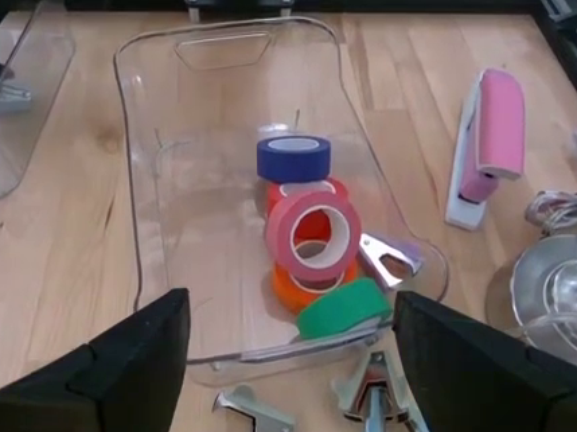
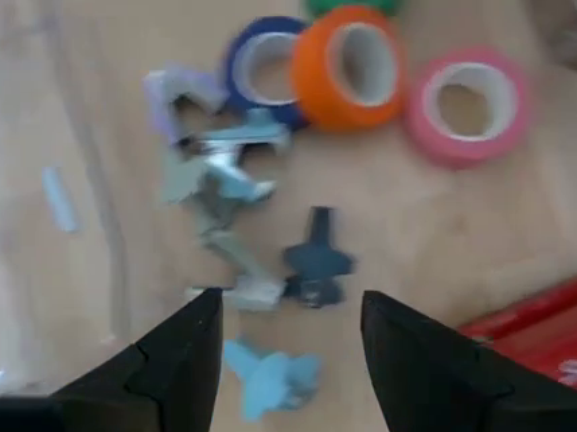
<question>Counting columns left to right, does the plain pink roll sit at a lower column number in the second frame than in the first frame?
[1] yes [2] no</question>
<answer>2</answer>
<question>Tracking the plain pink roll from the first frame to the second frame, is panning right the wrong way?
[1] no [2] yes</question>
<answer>1</answer>
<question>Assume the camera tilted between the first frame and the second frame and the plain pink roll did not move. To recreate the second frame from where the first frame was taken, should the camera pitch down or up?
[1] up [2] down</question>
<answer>2</answer>
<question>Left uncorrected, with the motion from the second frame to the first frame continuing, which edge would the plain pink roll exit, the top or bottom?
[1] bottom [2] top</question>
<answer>1</answer>
